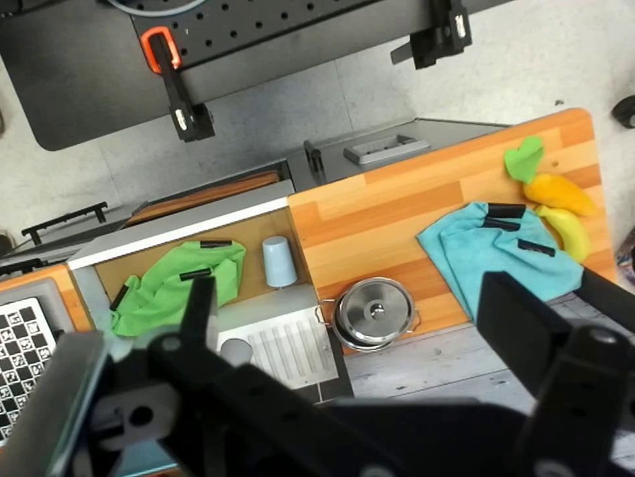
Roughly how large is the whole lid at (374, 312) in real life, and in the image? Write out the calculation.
Actual span ≈ 9.7 cm
Opposite edges: (351, 336), (402, 285)
Span in the image = sqrt((402 - 351)^2 + (336 - 285)^2) = 72 px
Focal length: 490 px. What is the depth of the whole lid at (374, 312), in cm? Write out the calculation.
Depth = focal length * actual span / span in the image = 490 * 9.7 / 72 = 66.0 cm
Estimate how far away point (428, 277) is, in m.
0.667
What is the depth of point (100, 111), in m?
0.529
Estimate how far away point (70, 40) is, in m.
0.511
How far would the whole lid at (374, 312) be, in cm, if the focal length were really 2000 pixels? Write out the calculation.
Depth = focal length * actual span / span in the image = 2000 * 9.7 / 72 = 269.4 cm
